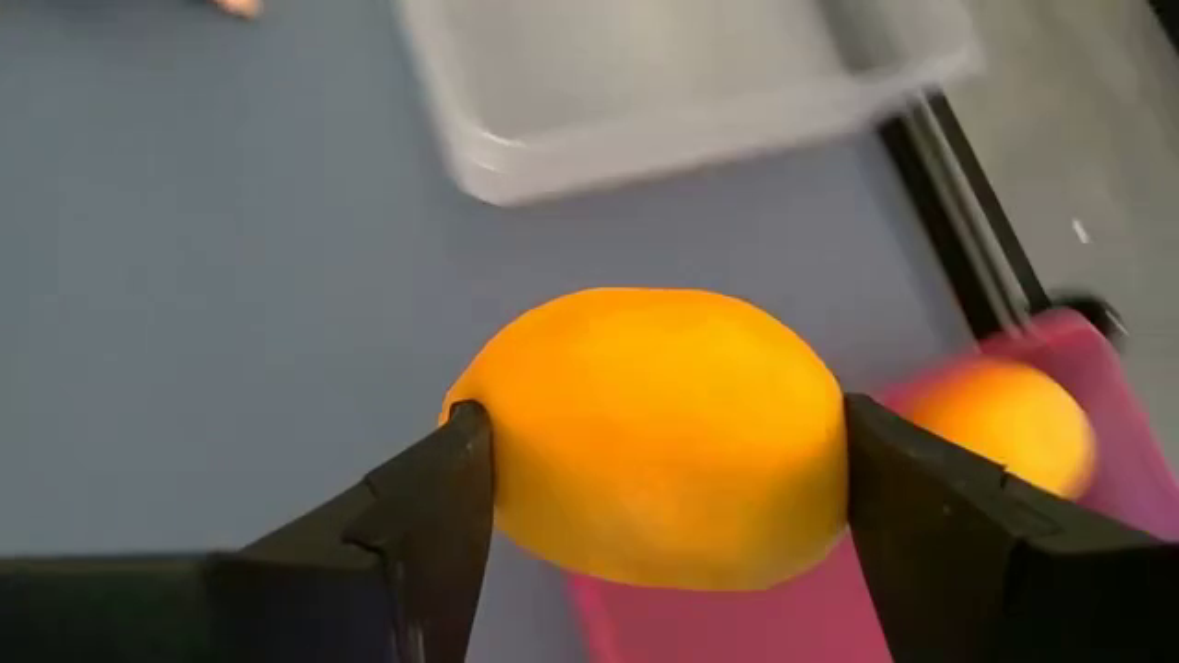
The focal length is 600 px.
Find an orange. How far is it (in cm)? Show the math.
Pixel: (660, 398)
Edges: (641, 585), (650, 290)
Size in pixels = √((650 - 641)² + (585 - 290)²) = 295 px
True size ≈ 5.1 cm
Distance from the camera = focal length × true size / size in pixels = 600 × 5.1 / 295 = 10.4 cm
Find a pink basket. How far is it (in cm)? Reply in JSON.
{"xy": [804, 623], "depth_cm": 25.7}
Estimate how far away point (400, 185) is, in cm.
25.3
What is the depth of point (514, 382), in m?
0.10
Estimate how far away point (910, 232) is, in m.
0.33
